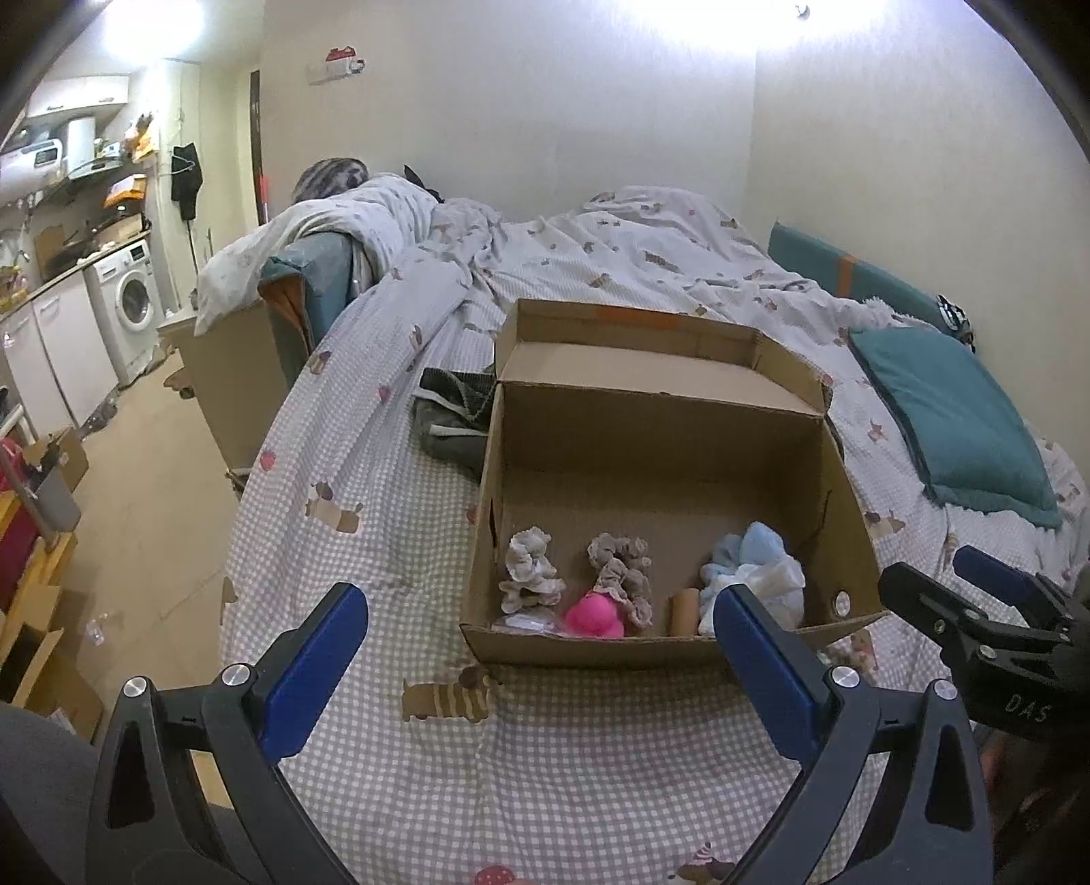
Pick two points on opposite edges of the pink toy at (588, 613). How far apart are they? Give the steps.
Real size ≈ 3.8 cm
Opposite edges: (566, 612), (621, 616)
Apparent size = √((621 − 566)² + (616 − 612)²) = 55 px
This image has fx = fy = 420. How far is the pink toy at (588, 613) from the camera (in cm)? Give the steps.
Depth = focal length × real size / apparent size = 420 × 3.8 / 55 = 29.0 cm
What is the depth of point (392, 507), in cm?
36.9
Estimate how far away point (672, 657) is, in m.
0.23
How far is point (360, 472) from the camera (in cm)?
39.2
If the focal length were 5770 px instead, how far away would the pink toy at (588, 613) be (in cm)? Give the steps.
Depth = focal length × real size / apparent size = 5770 × 3.8 / 55 = 398.7 cm
